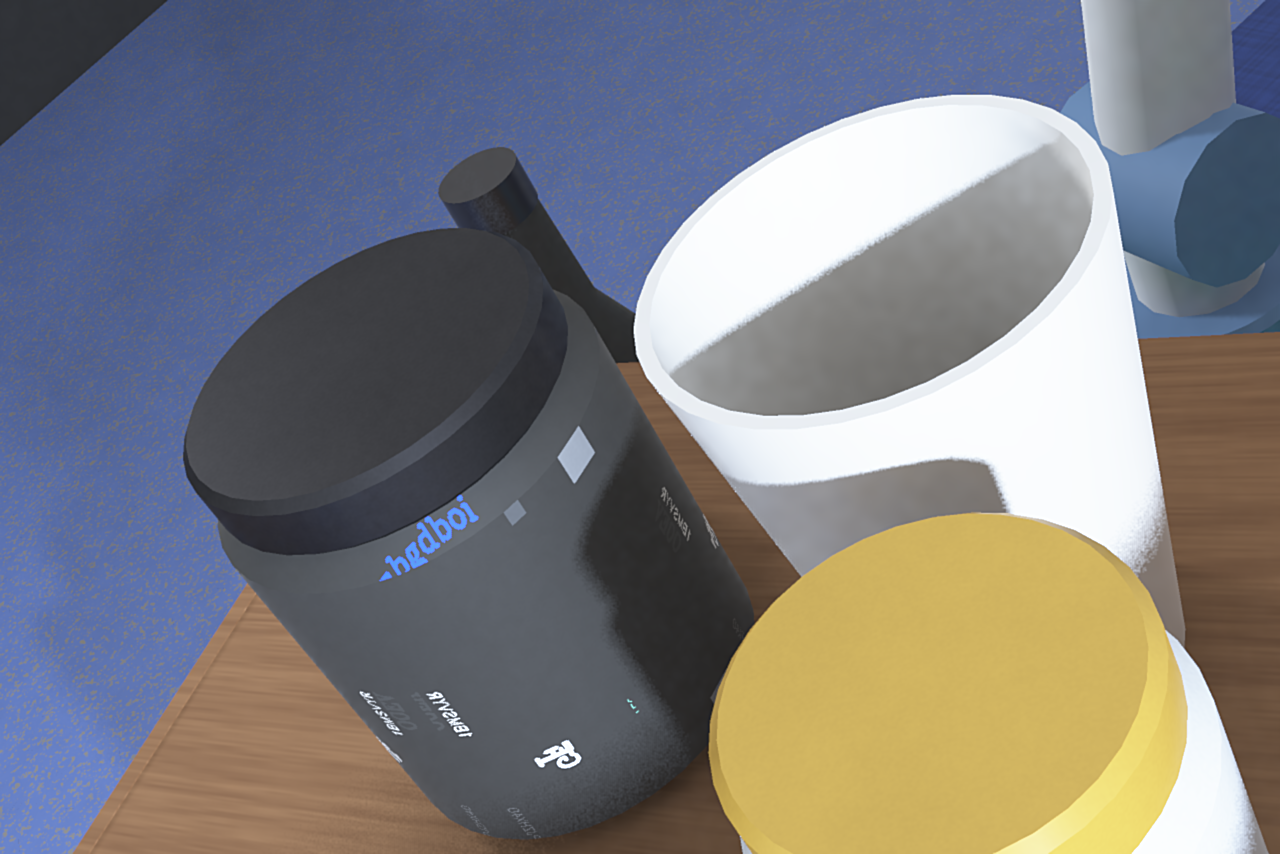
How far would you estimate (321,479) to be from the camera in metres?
0.321

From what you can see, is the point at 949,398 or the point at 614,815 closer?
the point at 949,398

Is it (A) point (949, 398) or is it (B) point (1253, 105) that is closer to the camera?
(A) point (949, 398)

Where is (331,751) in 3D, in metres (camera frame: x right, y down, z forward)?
(-0.075, 0.079, 0.434)

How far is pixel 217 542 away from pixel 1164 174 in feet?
6.368

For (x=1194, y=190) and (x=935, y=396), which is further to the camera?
(x=1194, y=190)

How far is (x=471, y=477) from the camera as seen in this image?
323 mm

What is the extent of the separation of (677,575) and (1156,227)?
45.9cm

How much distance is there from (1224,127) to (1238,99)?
0.813 feet

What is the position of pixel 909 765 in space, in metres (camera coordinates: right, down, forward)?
(0.034, 0.043, 0.225)

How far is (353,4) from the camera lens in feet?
12.164

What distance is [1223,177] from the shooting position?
74.6 centimetres

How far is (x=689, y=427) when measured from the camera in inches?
11.73

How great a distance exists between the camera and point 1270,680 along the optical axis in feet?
1.105

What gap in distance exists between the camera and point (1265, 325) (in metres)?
0.787

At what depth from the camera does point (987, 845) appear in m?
0.212

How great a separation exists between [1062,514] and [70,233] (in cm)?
341.4
